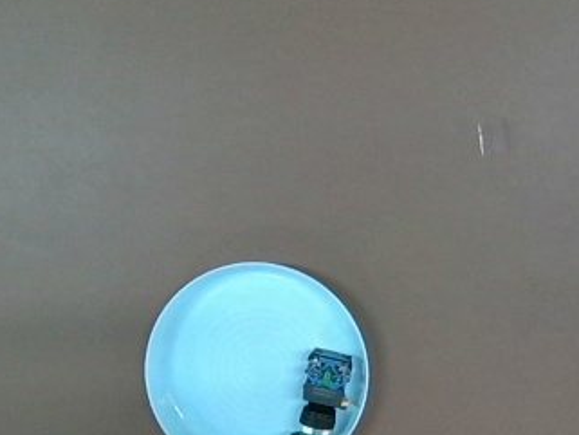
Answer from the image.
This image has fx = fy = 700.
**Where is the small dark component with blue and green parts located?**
On the light blue plate

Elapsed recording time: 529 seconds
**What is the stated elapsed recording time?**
The stated elapsed recording time is 529 seconds.

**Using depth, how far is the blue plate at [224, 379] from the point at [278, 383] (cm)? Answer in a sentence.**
distance from the blue plate at [224, 379] to the point at [278, 383] is roughly 4.6 cm

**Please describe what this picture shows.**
The picture shows a light blue plate holding a small dark electrical-looking component on a brown surface, with a small transparent piece lying farther away.

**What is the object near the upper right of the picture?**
A small, clear, transparent piece

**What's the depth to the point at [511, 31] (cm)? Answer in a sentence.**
Along the camera's viewing axis, the point at [511, 31] is 55.4 cm out.

